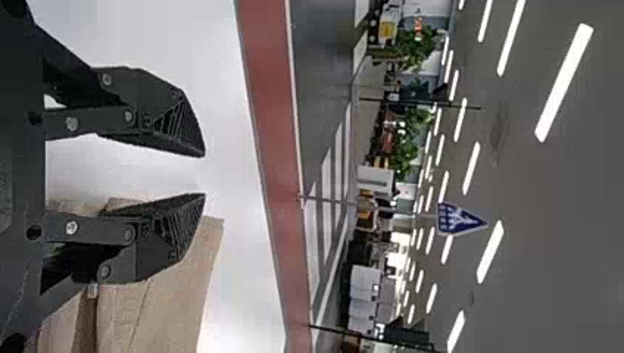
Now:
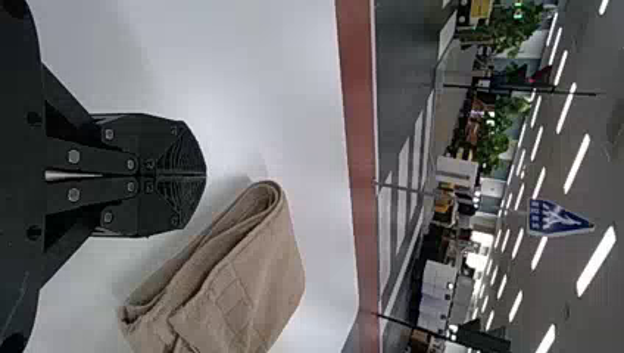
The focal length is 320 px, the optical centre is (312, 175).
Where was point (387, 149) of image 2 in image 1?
[310, 162]
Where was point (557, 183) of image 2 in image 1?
[457, 185]
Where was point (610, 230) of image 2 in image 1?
[498, 223]
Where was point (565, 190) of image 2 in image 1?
[464, 192]
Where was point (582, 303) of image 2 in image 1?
[483, 288]
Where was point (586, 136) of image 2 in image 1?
[476, 143]
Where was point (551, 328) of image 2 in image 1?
[460, 315]
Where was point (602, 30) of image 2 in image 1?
[481, 55]
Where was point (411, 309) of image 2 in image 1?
[341, 314]
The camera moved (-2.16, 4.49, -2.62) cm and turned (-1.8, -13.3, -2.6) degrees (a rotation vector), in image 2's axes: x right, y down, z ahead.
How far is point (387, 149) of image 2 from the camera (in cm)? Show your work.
Same point in image 1: (310, 162)
Lens distortion: small
With the camera's turn undone = (310, 162) rotated by (1.8, 13.3, 2.6) degrees = (386, 153)
Disparity in y = 153 − 149 = 4 px, too small to triangulate
Estimated depth ≈ 414.1 cm
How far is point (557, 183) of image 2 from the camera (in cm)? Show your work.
Same point in image 1: (457, 185)
Lens distortion: small
With the camera's turn undone = (457, 185) rotated by (1.8, 13.3, 2.6) degrees = (558, 185)
Disparity in y = 185 − 183 = 2 px, too small to triangulate
Estimated depth ≈ 681.6 cm
